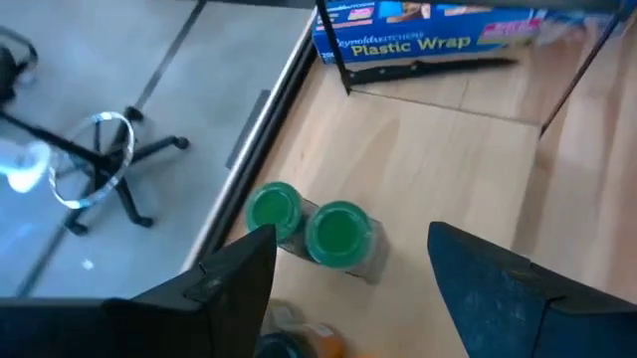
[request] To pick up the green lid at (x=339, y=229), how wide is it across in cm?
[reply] Measured across, the green lid at (x=339, y=229) comes to 4.3 cm.
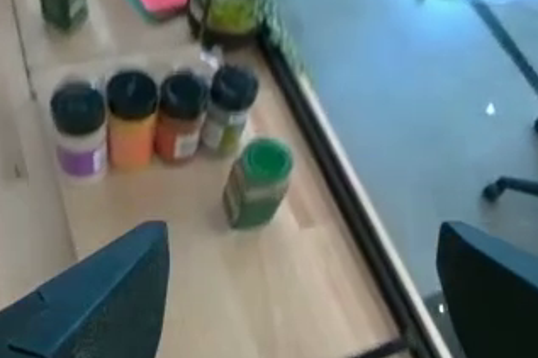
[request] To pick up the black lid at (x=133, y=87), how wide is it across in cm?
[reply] Measured across, the black lid at (x=133, y=87) comes to 4.1 cm.
